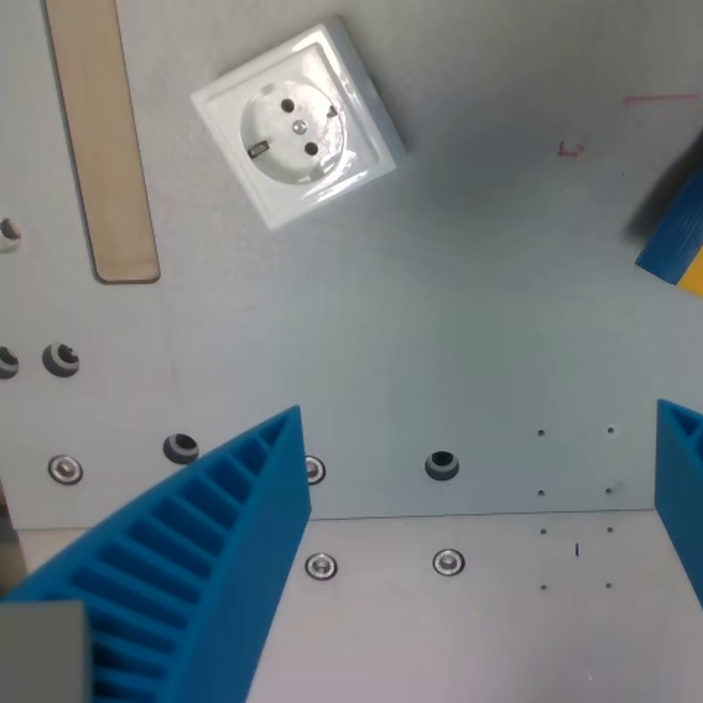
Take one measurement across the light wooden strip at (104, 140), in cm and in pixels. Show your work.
Real size ≈ 3.6 cm
Endpoints: (69, 146), (137, 135)
Size in the image = √((137 − 69)² + (146 − 135)²) = 69 px
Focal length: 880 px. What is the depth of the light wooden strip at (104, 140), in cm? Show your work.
Distance from the camera = focal length × real size / size in the image = 880 × 3.6 / 69 = 45.9 cm
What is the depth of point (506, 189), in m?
0.474
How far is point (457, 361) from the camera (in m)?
0.519
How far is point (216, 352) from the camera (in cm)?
51.6
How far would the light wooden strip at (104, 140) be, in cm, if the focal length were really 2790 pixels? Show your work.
Distance from the camera = focal length × real size / size in the image = 2790 × 3.6 / 69 = 145.6 cm
